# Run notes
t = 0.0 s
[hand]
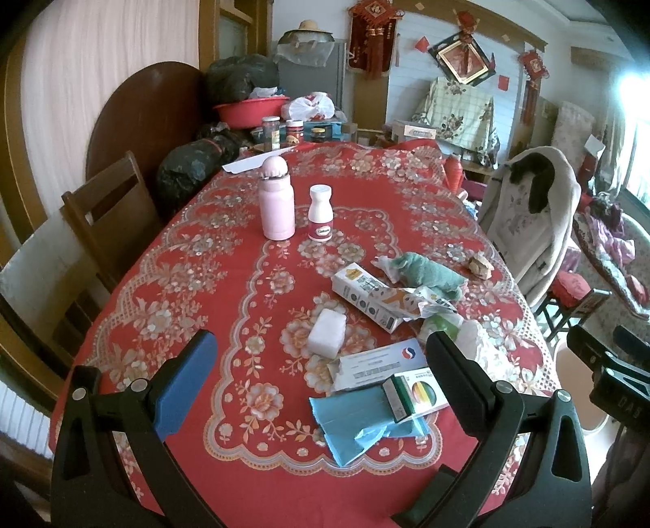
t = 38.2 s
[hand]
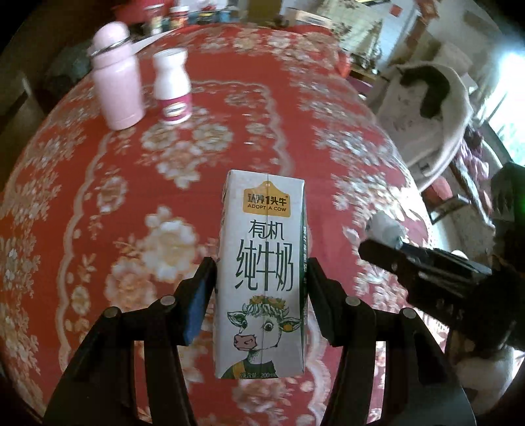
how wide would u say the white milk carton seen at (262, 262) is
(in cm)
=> 4.4 cm
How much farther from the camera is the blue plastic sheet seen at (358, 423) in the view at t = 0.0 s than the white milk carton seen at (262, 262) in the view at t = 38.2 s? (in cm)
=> 12.5 cm
